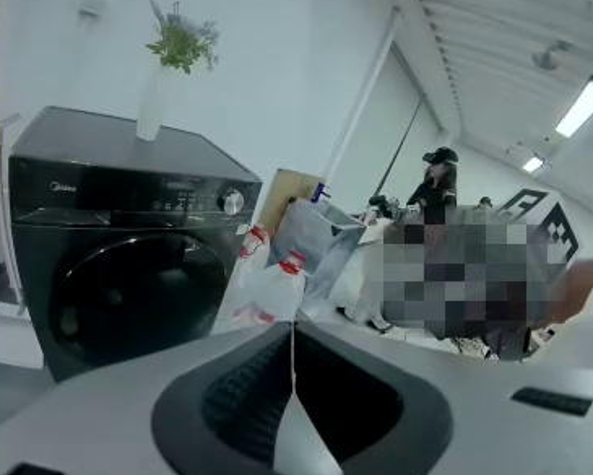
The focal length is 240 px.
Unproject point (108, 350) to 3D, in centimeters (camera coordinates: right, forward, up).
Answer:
(-58.2, 63.0, -36.9)

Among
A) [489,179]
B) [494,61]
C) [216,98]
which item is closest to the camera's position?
[216,98]

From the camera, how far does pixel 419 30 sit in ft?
5.862

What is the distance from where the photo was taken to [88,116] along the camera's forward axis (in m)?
0.568

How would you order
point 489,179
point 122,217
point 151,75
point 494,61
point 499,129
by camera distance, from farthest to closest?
point 489,179 > point 499,129 > point 494,61 > point 151,75 > point 122,217

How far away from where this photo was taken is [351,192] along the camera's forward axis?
9.784ft

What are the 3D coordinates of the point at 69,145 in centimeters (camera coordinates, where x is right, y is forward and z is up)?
(-46.5, 36.8, 17.5)

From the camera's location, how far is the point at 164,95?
0.542 metres

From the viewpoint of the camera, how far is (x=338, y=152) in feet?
6.763

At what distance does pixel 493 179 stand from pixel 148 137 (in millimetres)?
5748

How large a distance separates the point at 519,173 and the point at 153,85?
5.894m

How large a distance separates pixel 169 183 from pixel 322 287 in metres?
1.774

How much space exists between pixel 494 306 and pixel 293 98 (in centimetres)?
159.8

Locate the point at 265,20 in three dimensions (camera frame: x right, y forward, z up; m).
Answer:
(-0.160, 0.995, 1.135)

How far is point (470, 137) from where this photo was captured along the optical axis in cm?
436.4

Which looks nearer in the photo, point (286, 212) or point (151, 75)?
point (151, 75)

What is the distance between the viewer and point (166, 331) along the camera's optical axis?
757mm

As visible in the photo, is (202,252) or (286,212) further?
(286,212)

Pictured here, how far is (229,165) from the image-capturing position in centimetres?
68.8

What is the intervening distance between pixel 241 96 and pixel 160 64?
2.532ft

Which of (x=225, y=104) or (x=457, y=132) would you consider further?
(x=457, y=132)

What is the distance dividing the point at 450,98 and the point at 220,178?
418.2 cm

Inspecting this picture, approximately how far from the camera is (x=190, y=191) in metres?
0.526
